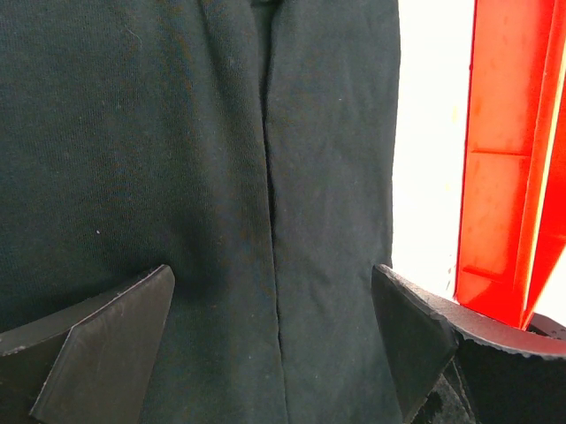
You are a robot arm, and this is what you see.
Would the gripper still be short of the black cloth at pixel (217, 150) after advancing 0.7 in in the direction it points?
Yes

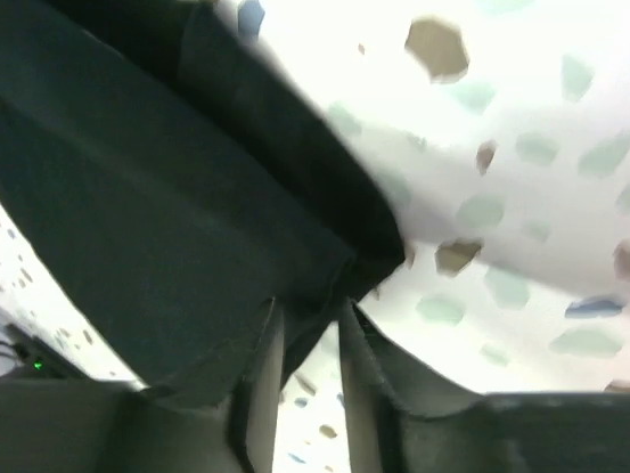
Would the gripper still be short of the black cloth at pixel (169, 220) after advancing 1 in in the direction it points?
Yes

